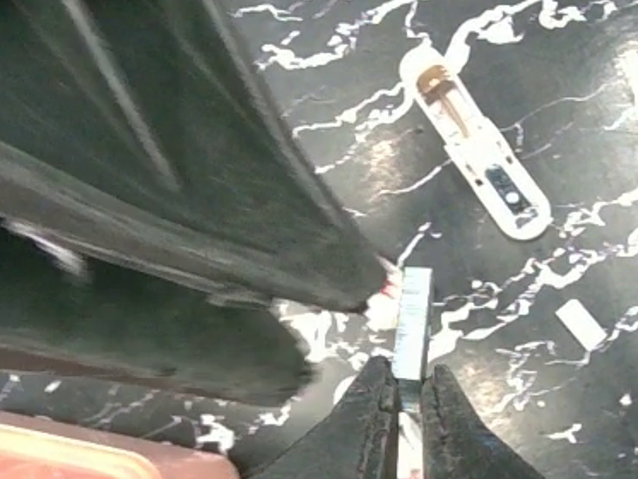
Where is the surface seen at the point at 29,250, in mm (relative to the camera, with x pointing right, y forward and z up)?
(-53, 147, -2)

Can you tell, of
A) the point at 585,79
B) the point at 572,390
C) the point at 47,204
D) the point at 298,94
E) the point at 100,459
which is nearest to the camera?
the point at 47,204

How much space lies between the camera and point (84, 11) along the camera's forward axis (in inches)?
4.68

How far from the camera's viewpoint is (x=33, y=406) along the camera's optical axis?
0.48m

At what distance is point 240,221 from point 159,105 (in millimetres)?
24

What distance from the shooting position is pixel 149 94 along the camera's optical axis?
0.12 meters

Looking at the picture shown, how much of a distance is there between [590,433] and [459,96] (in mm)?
185

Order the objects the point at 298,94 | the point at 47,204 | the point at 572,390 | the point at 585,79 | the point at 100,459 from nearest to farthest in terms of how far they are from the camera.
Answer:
the point at 47,204
the point at 100,459
the point at 572,390
the point at 585,79
the point at 298,94

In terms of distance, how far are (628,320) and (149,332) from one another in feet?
0.95

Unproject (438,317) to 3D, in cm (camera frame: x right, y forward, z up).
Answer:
(6.6, 39.8, -4.3)

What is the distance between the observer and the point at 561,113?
1.286 feet

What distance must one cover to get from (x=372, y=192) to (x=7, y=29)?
1.028 ft

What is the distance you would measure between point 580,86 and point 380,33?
0.12 m

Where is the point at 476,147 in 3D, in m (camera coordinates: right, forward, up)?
(0.083, 0.384, 0.048)

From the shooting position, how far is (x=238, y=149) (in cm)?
12.4

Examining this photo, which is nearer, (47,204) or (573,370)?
(47,204)

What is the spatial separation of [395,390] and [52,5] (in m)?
0.08

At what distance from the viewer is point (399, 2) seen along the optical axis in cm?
43.6

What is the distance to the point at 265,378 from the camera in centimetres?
14.9

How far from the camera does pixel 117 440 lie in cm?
42.1

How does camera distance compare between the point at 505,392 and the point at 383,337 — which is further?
the point at 383,337

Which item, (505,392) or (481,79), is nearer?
(505,392)

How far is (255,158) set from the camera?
0.408ft
